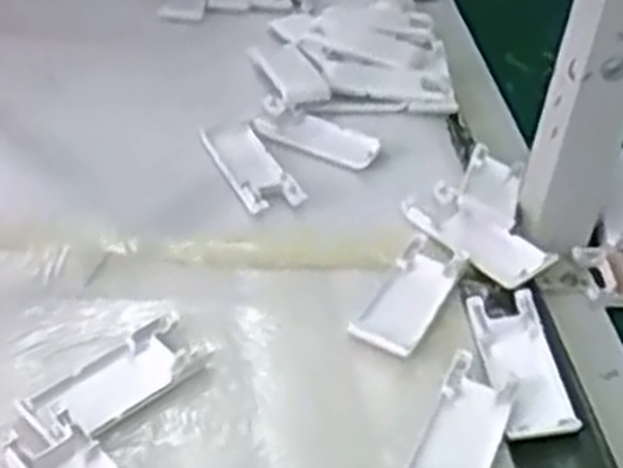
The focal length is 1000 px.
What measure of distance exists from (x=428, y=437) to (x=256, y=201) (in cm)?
21.3

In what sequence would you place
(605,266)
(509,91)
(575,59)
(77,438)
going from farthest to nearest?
(509,91) > (605,266) > (575,59) > (77,438)

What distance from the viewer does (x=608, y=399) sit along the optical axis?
0.575 m

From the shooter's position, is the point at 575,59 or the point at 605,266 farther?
the point at 605,266

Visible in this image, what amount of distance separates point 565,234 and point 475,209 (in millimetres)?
62

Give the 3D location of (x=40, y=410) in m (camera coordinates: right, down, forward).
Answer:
(-0.137, 0.090, 0.508)

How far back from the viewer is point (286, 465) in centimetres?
50.9

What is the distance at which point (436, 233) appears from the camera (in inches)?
26.17

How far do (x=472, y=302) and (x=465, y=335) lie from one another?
1.23 inches

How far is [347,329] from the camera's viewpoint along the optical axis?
59.0 cm

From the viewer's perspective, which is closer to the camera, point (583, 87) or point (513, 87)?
point (583, 87)

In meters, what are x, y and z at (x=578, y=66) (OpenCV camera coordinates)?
(0.158, -0.099, 0.599)

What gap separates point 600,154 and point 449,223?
10.7 centimetres

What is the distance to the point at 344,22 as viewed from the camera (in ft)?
2.914

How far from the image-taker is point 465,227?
676 millimetres

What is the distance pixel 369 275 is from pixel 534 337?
105 mm

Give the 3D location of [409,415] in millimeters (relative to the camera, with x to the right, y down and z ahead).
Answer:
(52, 96, 545)

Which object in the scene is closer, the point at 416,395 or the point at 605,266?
the point at 416,395

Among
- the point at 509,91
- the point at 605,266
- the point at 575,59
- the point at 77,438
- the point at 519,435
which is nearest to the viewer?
the point at 77,438

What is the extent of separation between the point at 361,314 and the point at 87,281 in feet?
0.537

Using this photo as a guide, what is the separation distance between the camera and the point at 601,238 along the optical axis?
2.212ft

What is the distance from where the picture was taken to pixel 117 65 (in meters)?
0.814

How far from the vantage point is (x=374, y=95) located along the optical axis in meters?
0.792
